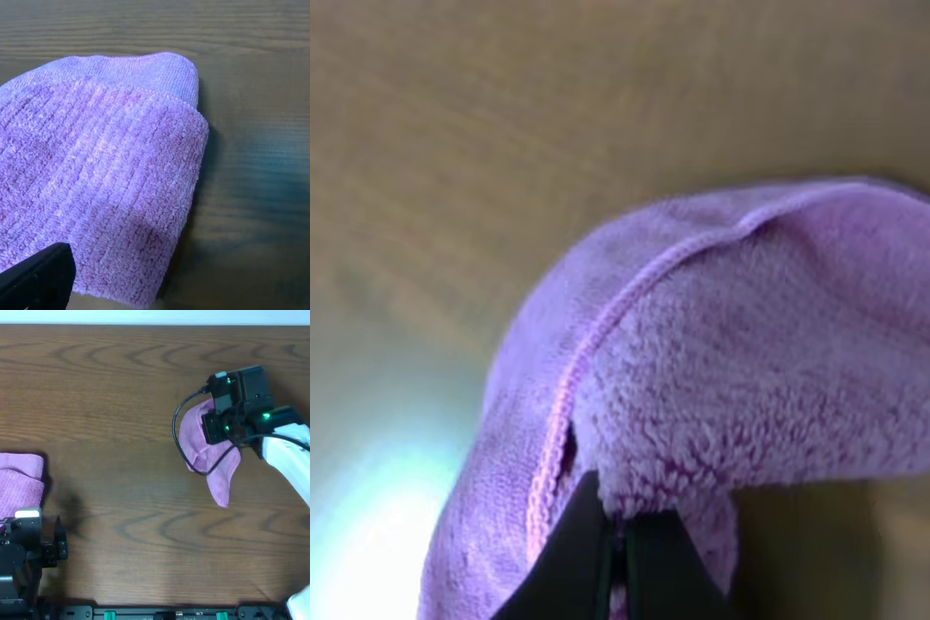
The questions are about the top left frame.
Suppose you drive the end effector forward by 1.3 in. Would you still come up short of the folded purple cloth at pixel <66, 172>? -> yes
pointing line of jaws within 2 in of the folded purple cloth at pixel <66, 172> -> no
